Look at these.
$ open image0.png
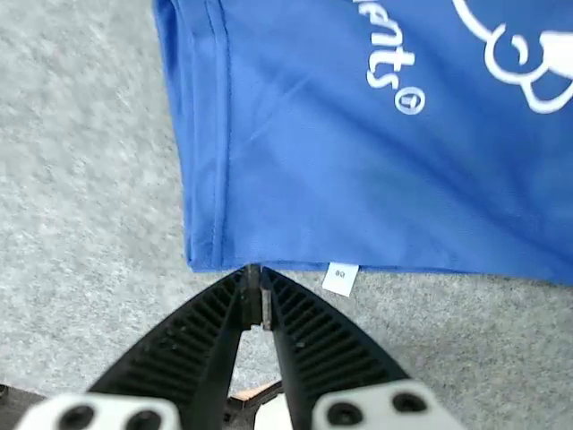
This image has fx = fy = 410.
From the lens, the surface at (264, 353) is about 23.0 cm away.
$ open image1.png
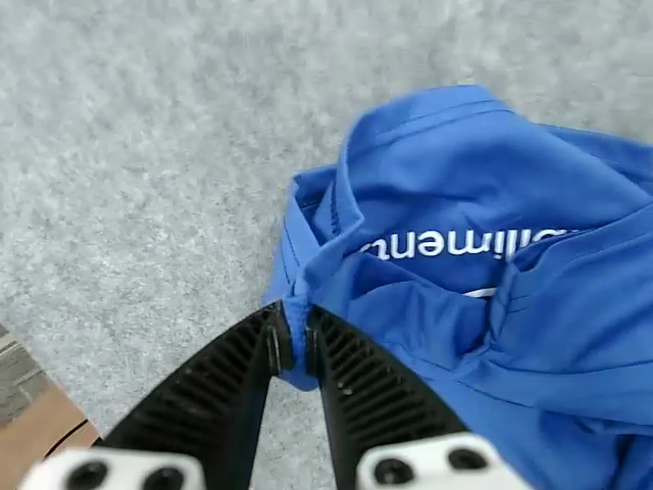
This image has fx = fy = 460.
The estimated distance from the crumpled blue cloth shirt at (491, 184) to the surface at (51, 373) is 24.3 cm.
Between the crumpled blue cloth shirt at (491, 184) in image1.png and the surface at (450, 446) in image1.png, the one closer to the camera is the surface at (450, 446) in image1.png.
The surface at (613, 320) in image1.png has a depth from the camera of 19.7 cm.
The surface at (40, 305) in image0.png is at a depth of 23.0 cm.
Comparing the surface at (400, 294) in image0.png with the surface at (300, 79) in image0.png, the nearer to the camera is the surface at (300, 79) in image0.png.
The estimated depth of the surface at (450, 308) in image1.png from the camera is 21.2 cm.
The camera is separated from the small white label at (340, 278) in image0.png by 21.5 cm.
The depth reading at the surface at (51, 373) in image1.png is 25.2 cm.
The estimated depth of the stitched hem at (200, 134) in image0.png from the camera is 19.6 cm.
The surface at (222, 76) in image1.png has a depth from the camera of 22.0 cm.
